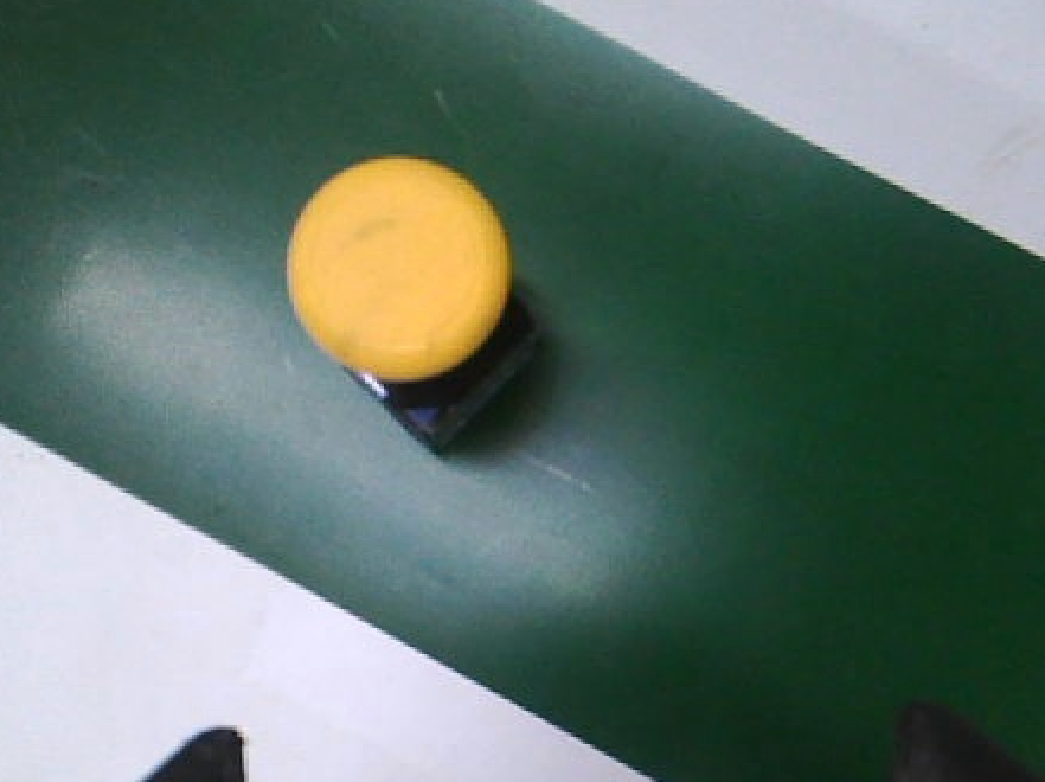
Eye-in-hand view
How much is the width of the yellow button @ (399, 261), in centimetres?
3.7
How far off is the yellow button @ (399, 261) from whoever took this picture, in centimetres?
19.2
